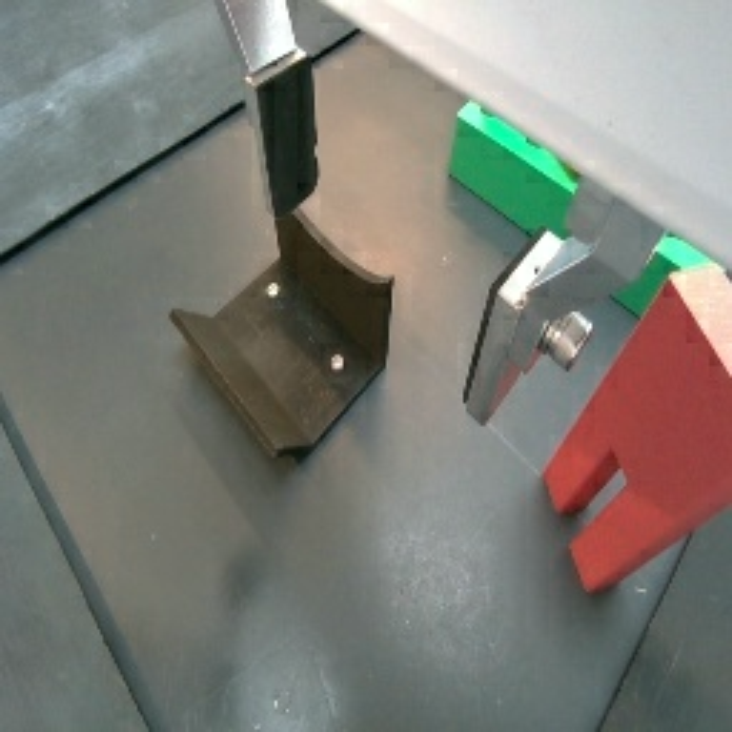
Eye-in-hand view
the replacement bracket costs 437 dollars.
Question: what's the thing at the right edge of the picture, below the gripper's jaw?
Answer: a red block with a slot cut in it

Question: How far does the point at (538, 530) lie from the point of view of this shot?
Answer: 0.290 m

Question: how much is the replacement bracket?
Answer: it costs 437 dollars.

Question: distance from camera to the point at (396, 513)?
Answer: 0.294 m

Question: i need the depth for the fixture near (287, 358)
Answer: 0.337 m

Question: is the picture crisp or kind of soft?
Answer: it's a bit soft and low-res, but the main shapes are still clear.

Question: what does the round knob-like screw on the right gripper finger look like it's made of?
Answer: it looks like shiny metal.

Question: Tell me how far into the scene the point at (141, 456) sits, measured from the camera.
Answer: 0.310 m

